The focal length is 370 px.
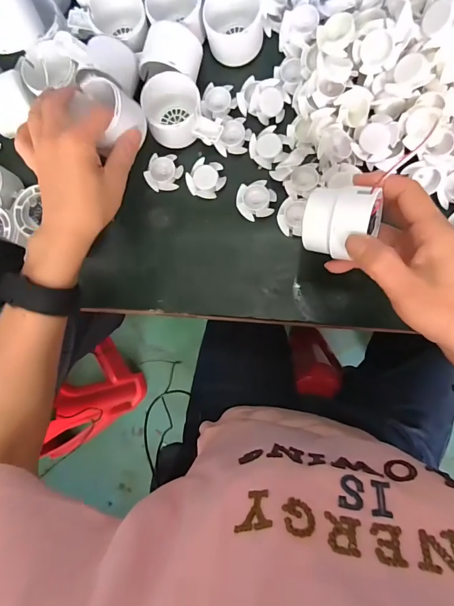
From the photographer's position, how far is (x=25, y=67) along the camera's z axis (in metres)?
0.396

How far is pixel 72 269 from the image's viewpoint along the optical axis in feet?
1.001

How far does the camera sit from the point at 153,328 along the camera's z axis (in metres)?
1.135

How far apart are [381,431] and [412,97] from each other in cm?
40.0

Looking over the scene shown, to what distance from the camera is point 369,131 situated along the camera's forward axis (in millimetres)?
345

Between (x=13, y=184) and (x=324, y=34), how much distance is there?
14.05 inches

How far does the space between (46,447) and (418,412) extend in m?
0.905

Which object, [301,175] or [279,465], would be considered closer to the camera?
[279,465]

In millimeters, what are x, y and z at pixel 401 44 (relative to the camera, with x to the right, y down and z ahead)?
(156, -232, 329)

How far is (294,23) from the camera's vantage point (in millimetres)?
364

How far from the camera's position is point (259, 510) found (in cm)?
23.2

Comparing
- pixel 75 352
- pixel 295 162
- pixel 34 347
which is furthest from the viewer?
pixel 75 352

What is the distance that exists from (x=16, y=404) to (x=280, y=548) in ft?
0.737

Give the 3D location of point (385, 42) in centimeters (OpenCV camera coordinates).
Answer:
(14.2, -23.3, 32.8)

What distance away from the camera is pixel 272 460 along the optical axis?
0.914 ft

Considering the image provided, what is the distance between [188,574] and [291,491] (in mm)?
79

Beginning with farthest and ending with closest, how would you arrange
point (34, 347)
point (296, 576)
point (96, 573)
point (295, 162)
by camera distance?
point (295, 162) → point (34, 347) → point (96, 573) → point (296, 576)

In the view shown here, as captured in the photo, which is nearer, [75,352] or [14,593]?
[14,593]

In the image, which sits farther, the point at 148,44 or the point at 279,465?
the point at 148,44

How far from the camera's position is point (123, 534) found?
24.9 centimetres

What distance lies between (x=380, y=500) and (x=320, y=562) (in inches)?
2.56

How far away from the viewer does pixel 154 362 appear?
109.8 cm

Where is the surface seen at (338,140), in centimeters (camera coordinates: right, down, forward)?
(11.1, -16.3, 36.7)
